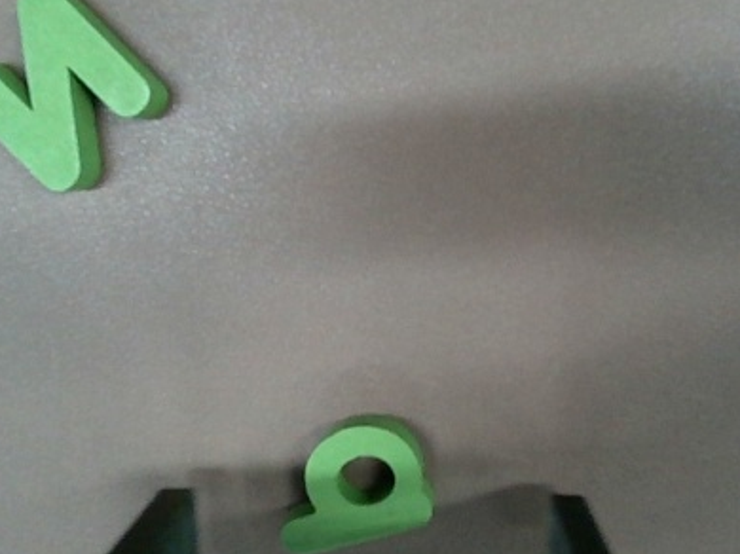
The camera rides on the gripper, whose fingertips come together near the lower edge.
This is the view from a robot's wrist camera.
[request] what in-plane offset gets the end effector aligned with the small green letter located at column 357, row 484 in the wrist cam view
Measure in centimeters.
[reply] Left 0.2cm, up 1.6cm.
